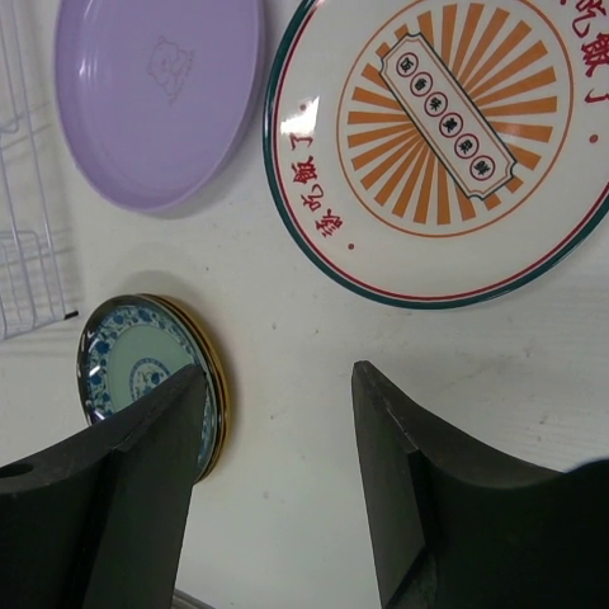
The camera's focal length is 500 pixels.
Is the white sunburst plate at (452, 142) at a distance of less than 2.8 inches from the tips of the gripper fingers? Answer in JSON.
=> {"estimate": false}
